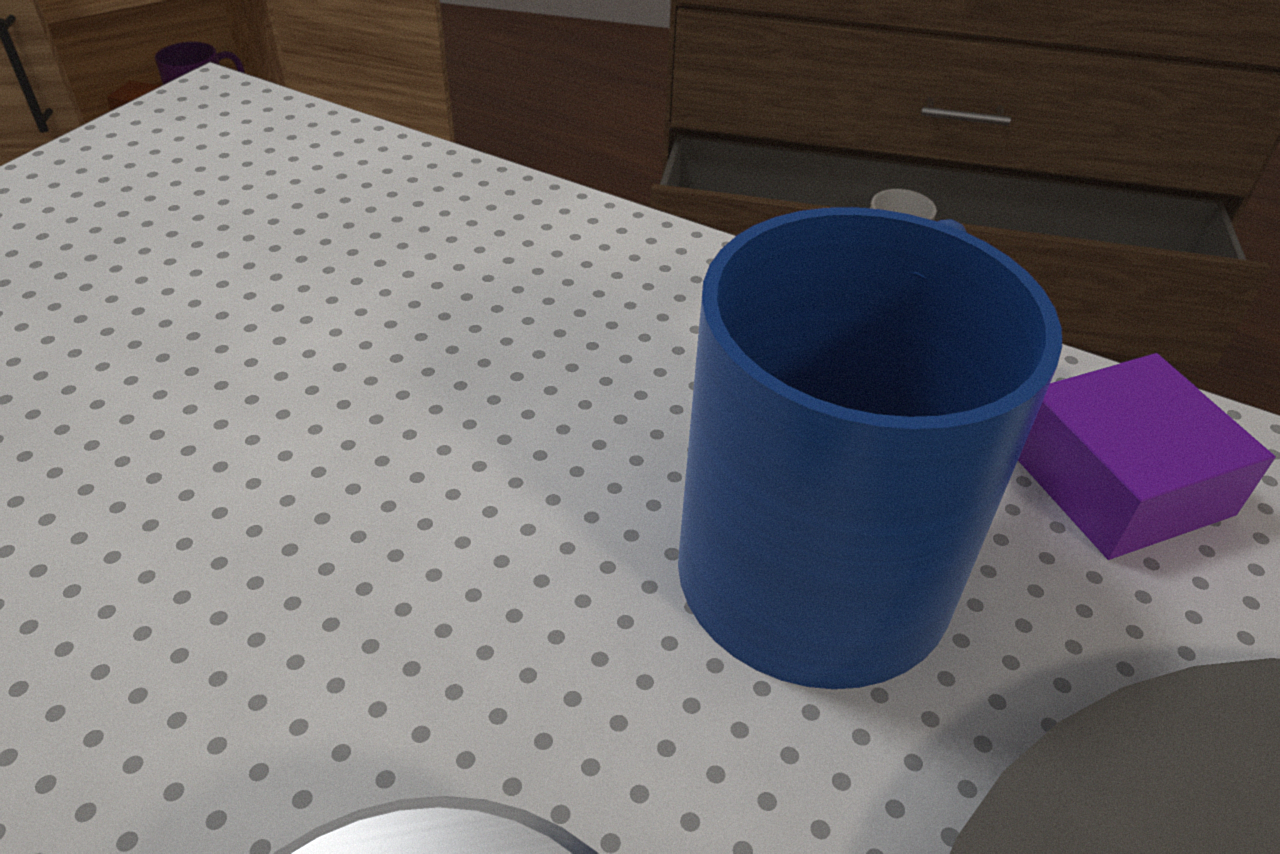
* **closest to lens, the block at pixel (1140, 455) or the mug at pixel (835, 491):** mug
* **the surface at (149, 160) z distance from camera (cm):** 39.0
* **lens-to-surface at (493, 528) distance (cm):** 26.5
